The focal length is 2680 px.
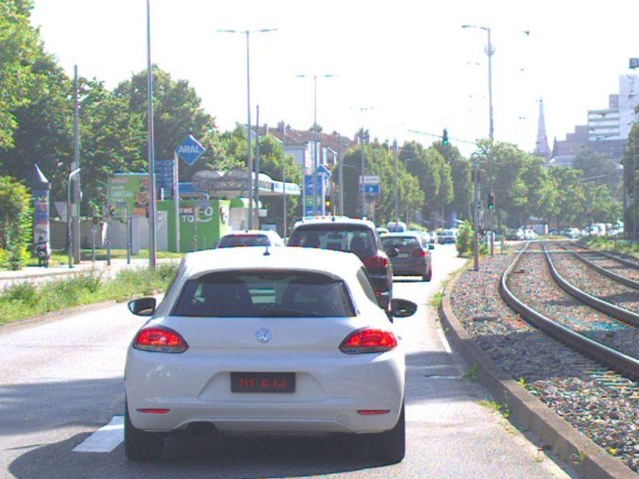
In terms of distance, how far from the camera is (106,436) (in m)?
18.1

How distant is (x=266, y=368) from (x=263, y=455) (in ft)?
2.85

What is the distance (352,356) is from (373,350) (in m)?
0.16

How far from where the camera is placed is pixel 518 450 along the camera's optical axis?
55.8 feet

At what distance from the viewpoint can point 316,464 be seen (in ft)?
53.2

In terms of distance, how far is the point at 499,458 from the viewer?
1672 cm

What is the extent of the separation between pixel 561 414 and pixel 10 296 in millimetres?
24345

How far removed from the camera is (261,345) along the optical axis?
52.6ft

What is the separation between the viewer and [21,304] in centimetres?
4042

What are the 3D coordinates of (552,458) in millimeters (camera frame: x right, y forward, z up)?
(1421, 16345, -1328)

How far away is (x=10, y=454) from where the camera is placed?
16812mm

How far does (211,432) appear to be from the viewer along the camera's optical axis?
16.5 metres

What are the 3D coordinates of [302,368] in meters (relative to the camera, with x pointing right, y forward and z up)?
(-0.10, 15.96, -0.76)

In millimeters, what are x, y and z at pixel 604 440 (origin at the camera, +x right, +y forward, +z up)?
(1722, 16161, -1205)

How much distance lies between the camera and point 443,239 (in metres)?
77.1
